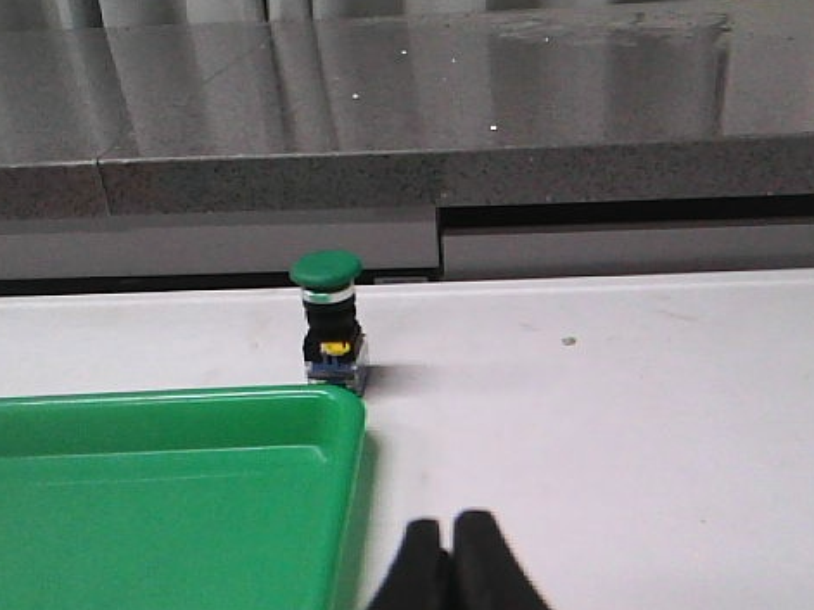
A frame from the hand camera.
Input: Relative to my fingertips, how far to the side is the green button at column 329, row 268, in inches?
Output: 2.6 inches to the left
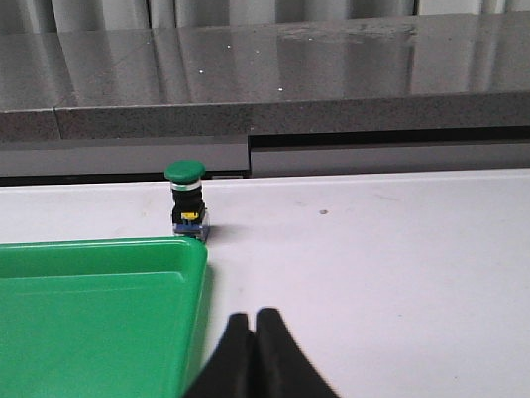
Input: Relative to my fingertips, how far to the side is the green tray at column 67, row 340, in inches?
Output: 5.6 inches to the left
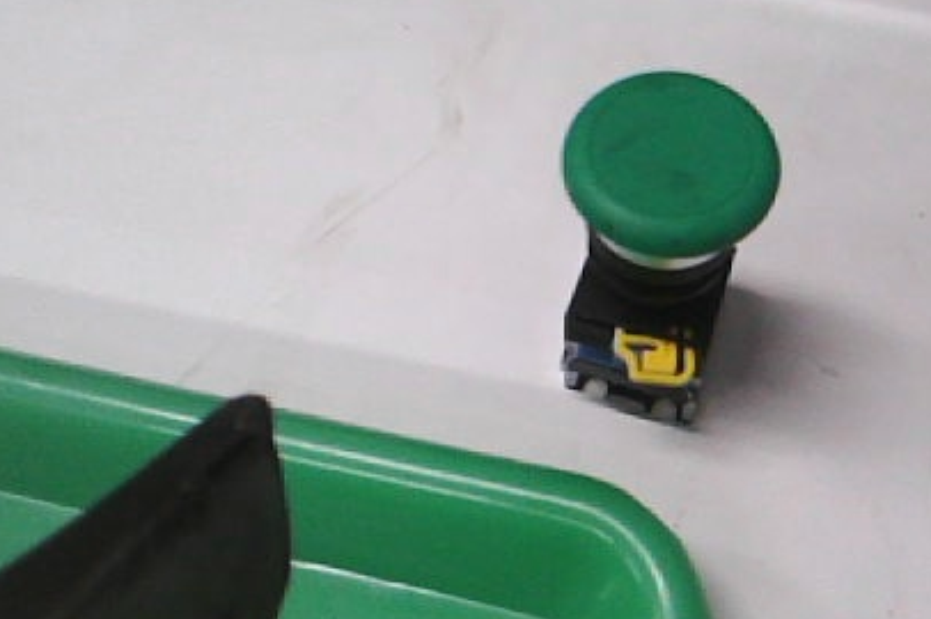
Input: Relative to my fingertips, how far to the side is the green button at column 668, row 152, in inches?
Output: 0.3 inches to the right
